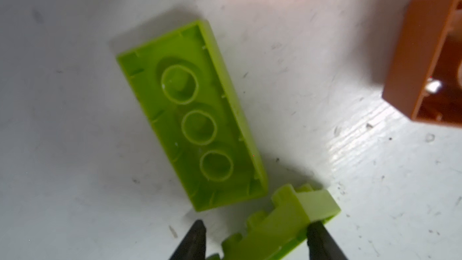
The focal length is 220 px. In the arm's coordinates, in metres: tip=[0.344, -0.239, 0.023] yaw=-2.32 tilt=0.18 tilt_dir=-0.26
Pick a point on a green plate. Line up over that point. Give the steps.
Green plate: pixel (269, 236)
Going straight down, the gripper lands at: (254, 232)
Error right in the picture ~ 0.005 m
Error up in the picture ~ 0.013 m
Picture right, in the arm's axes = (cos(yaw), sin(yaw)) = (cos(-2.32), sin(-2.32)) = (-0.681, -0.732)
Picture up, in the arm's axes = (-sin(yaw), cos(yaw)) = (0.732, -0.681)
Move = error right * picture right + error up * picture up = 0.005 * (-0.681, -0.732) + 0.013 * (0.732, -0.681) = (0.006, -0.013) m
New position = tip + move = (0.344, -0.239) + (0.006, -0.013) = (0.350, -0.252) m
Length of the move = sqrt(0.006**2 + (-0.013)**2) = 0.014 m
Lined up to begin with (within 0.02 m)? 0.014 < 0.02, so yes
